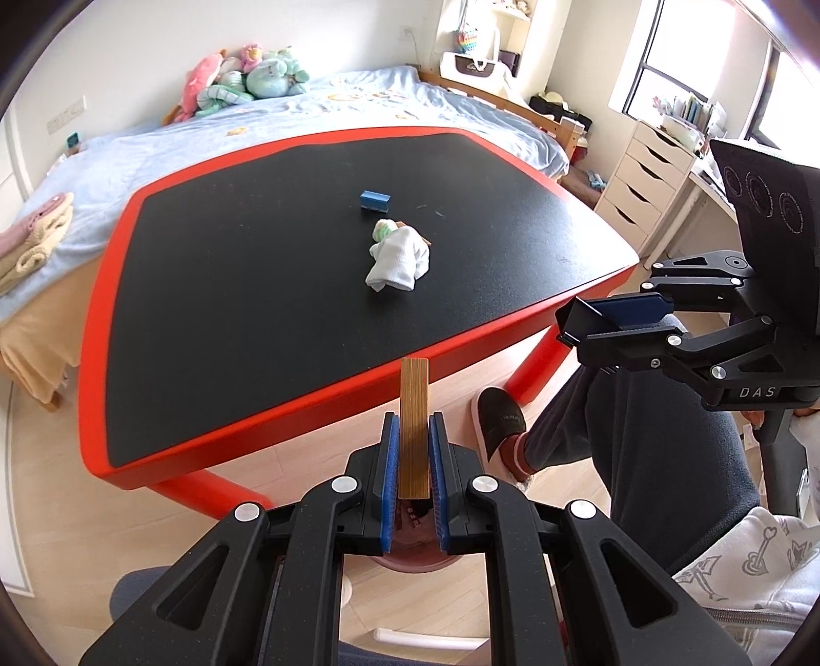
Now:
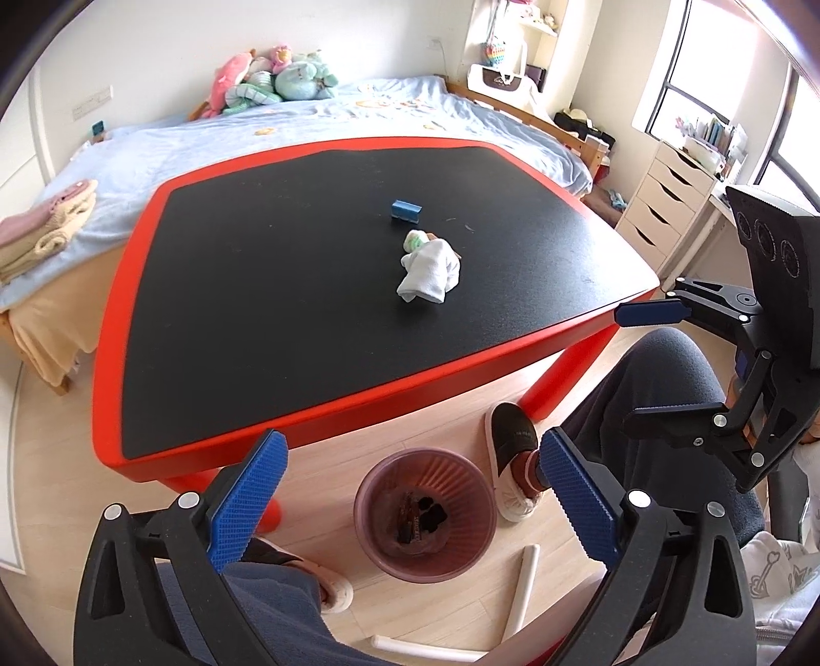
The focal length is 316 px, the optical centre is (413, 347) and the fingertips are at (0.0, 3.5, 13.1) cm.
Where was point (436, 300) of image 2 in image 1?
[405, 287]
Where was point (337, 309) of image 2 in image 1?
[308, 303]
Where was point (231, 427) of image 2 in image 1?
[213, 426]
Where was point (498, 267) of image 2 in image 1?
[470, 251]
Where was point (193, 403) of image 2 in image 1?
[175, 406]
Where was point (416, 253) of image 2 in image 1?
[383, 242]
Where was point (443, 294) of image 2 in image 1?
[413, 281]
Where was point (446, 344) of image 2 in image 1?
[418, 330]
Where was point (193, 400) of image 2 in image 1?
[175, 403]
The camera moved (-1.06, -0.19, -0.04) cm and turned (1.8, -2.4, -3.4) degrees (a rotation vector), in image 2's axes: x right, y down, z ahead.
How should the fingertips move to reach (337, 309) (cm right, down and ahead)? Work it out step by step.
In image 1: (308, 303)
Lens distortion: too large to triangulate
Estimated depth ~ 25.3 cm
Right of the camera = (x - centre x) * depth / focal length = (337 - 413) * 25.3 / 316 = -6.1 cm
Down from the camera = (y - centre y) * depth / focal length = (309 - 347) * 25.3 / 316 = -3.0 cm
Offset = (right, down, depth) - fingertips = (-6.1, -3.0, 25.3) - (0.0, 3.5, 13.1) = (-6.1, -6.5, 12.2) cm
Is that point where the fingertips would close? no
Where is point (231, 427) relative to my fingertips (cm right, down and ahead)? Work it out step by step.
In image 1: (213, 426)
Lens distortion: too large to triangulate
Estimated depth ~ 18.2 cm
Right of the camera ~ -12.3 cm
Down from the camera ~ 5.4 cm
Offset = (right, down, depth) - fingertips = (-12.3, 5.4, 18.2) - (0.0, 3.5, 13.1) = (-12.3, 1.9, 5.1) cm
Is that point where the fingertips would close? no
